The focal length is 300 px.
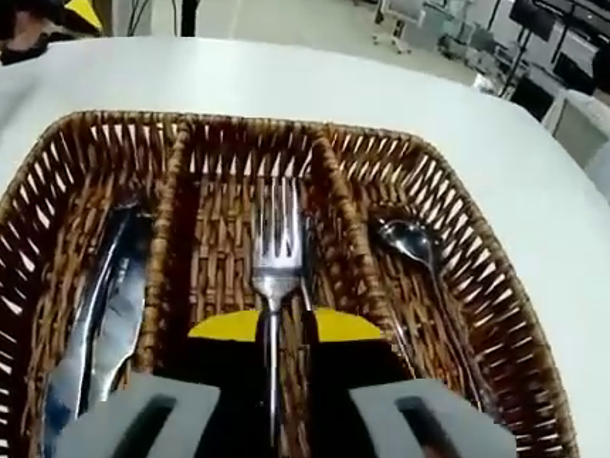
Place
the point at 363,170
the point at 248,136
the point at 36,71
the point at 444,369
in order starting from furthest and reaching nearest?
1. the point at 36,71
2. the point at 363,170
3. the point at 248,136
4. the point at 444,369

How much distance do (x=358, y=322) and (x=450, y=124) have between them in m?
0.35

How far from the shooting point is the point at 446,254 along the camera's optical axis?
181 mm

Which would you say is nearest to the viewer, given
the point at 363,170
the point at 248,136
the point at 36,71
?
the point at 248,136

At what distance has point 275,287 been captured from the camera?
146 mm

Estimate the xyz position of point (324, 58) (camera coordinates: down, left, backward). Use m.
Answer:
(-0.251, -0.032, -0.396)

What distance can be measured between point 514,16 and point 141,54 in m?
3.97

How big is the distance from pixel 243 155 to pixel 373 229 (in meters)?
0.10

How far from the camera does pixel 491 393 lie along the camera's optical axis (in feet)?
0.41

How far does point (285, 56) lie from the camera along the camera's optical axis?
1.225 feet

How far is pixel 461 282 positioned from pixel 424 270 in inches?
1.02

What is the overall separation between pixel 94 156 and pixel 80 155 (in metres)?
0.01

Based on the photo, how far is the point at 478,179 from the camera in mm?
279

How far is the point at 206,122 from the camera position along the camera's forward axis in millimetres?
156

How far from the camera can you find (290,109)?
27.6 cm

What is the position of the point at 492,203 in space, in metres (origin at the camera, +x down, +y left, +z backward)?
(-0.017, -0.187, -0.258)

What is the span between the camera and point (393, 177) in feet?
0.72

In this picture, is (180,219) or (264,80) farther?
(264,80)

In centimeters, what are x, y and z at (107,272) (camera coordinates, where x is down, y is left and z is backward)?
(2.7, 9.9, -12.9)

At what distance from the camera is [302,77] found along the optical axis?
33.4 cm

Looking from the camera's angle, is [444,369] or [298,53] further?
[298,53]

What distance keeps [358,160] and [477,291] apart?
11.8cm

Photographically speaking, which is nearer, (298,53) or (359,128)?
(359,128)
